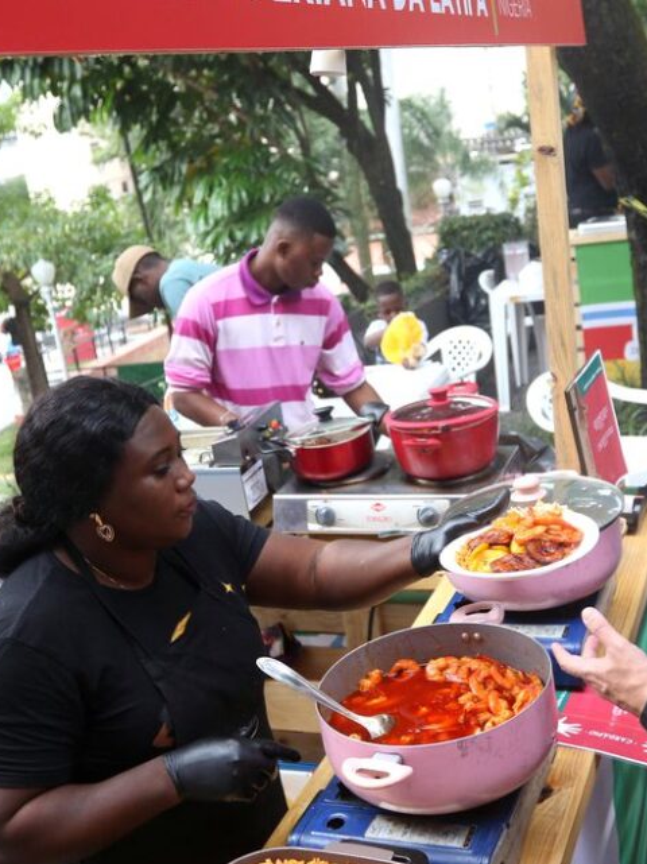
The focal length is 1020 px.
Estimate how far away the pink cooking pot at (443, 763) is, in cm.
161.2
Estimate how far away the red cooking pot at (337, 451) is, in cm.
327.5
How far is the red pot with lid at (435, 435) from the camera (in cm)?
308.4
